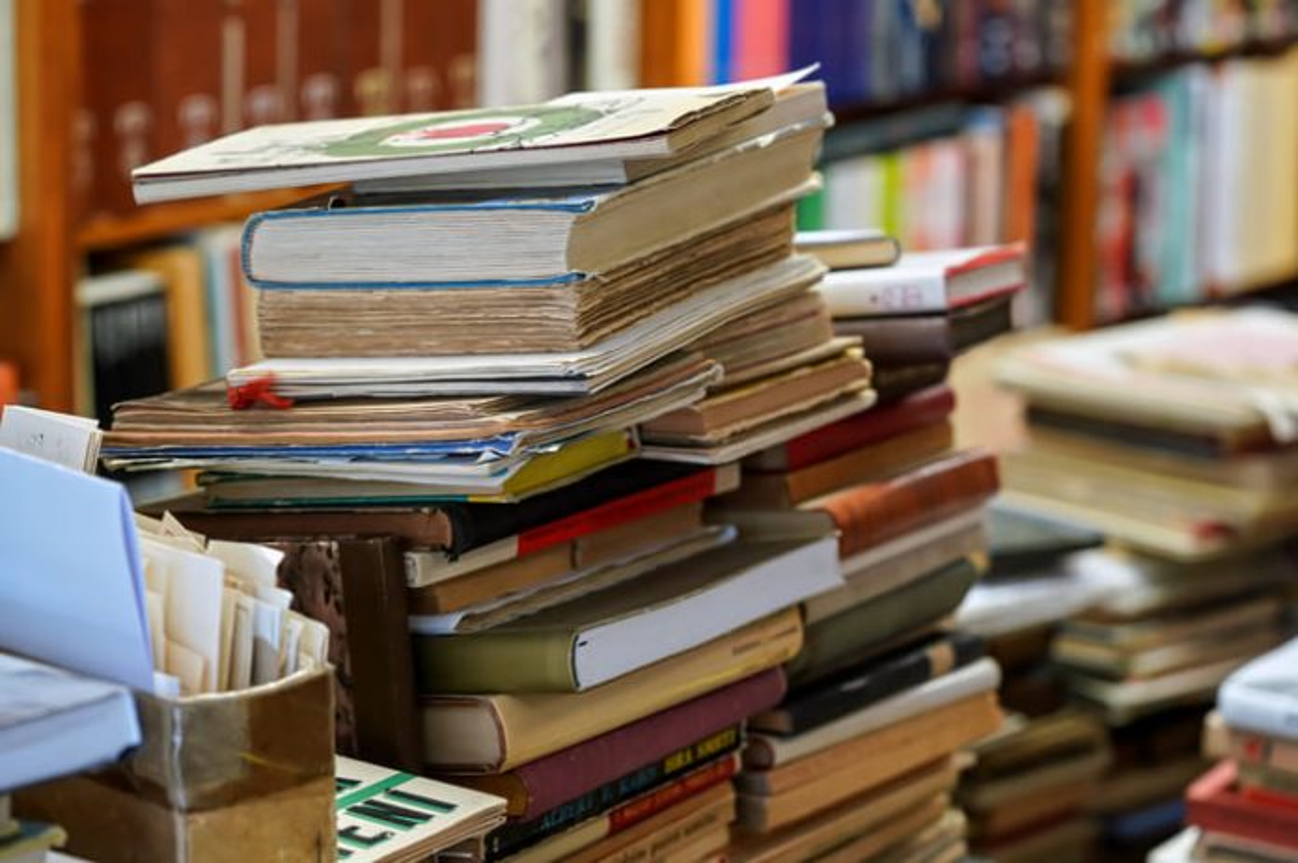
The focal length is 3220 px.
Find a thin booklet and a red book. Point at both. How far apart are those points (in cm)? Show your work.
Thin booklet: pixel (457, 140), depth: about 149.4 cm
Red book: pixel (636, 750), depth: about 154.7 cm
Offset across the image: about 30.0 cm
Depth offset = 154.7 - 149.4 = 5.3 cm
Straight-line distance = sqrt(offset across the image^2 + depth offset^2) = sqrt(30.0^2 + 5.3^2) = 30.5 cm
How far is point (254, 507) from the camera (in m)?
1.52
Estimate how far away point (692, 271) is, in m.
1.57
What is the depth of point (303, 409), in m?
1.50
